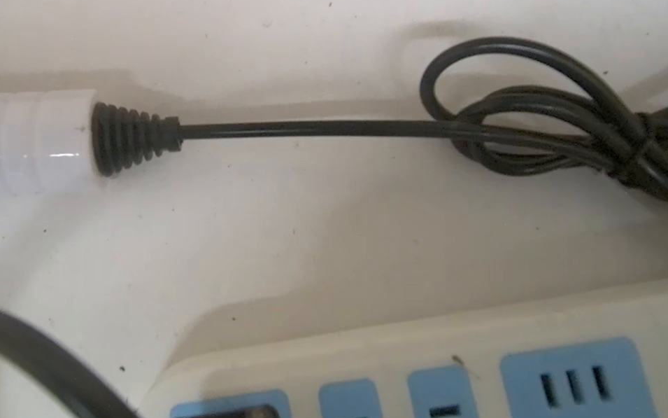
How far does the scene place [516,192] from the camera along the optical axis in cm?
18.0

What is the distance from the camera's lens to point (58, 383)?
69 millimetres

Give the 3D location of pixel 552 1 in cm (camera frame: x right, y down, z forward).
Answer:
(7.5, -7.1, 19.3)

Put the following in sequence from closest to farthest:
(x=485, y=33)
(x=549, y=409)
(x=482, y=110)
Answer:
(x=549, y=409) < (x=482, y=110) < (x=485, y=33)

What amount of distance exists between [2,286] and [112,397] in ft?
0.387

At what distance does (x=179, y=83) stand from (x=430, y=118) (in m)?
0.092

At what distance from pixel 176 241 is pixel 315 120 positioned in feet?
0.207

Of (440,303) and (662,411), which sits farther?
(440,303)

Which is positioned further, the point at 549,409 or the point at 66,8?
the point at 66,8

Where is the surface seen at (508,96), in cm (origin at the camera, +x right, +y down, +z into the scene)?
(5.1, -3.3, 16.4)

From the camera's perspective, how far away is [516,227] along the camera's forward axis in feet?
0.584

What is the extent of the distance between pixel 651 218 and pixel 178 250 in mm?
155

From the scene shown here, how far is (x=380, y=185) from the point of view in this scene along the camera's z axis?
0.573ft

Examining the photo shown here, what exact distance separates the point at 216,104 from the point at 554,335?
122 mm

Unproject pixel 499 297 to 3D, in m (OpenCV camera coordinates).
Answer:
(0.050, 0.026, 0.174)

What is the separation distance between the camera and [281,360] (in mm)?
133

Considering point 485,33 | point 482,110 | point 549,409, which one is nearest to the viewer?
point 549,409

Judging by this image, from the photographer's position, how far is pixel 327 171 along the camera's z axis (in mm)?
173

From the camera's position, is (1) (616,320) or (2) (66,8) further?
(2) (66,8)

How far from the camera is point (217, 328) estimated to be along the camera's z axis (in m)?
0.161

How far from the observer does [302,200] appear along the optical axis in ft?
0.559

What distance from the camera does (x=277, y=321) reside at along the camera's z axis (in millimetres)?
164

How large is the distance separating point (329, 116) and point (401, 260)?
0.053 meters
